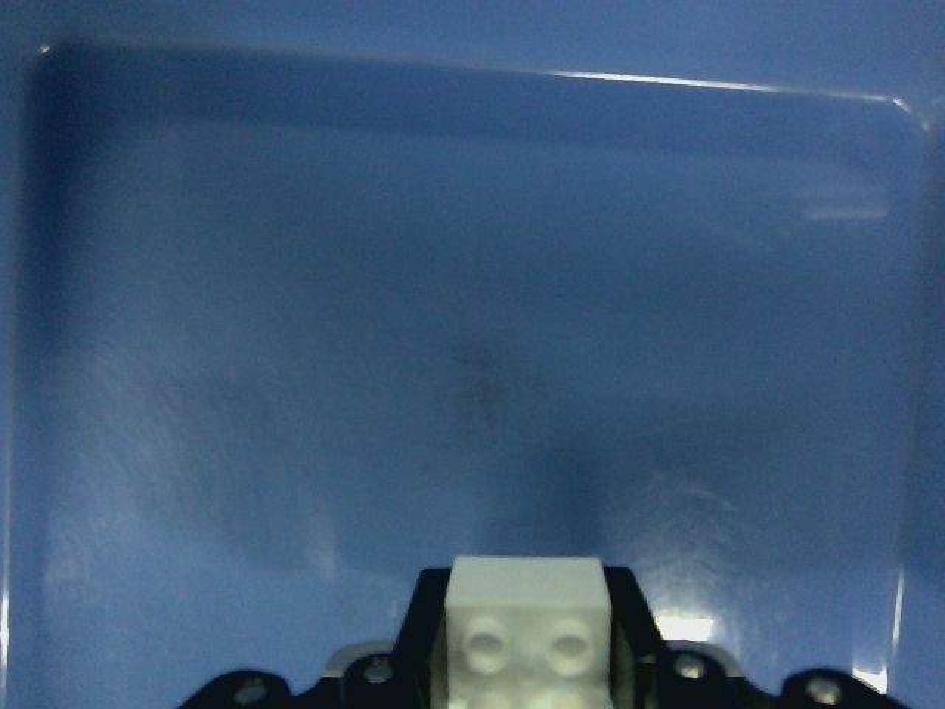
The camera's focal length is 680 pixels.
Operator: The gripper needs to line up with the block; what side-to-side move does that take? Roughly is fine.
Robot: 3 mm left.
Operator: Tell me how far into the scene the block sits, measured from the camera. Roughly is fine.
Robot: 129 mm.
